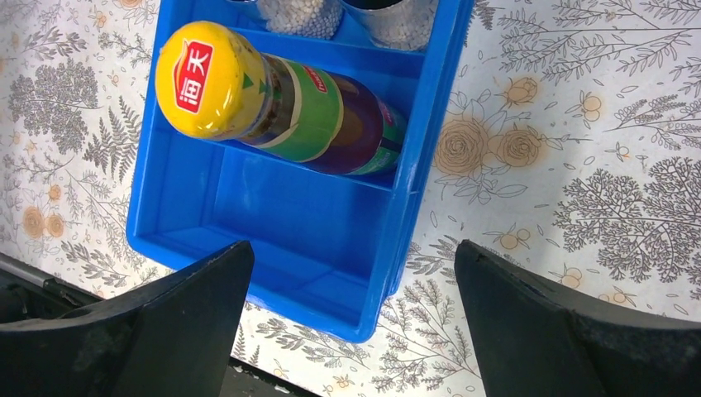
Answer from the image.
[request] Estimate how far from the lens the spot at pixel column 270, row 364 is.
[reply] 33.0 cm
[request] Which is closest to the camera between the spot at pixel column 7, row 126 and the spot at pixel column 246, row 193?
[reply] the spot at pixel column 246, row 193
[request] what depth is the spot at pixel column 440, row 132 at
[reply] 26.9 cm
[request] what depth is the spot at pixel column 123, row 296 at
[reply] 8.5 cm
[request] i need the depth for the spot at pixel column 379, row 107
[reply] 19.1 cm
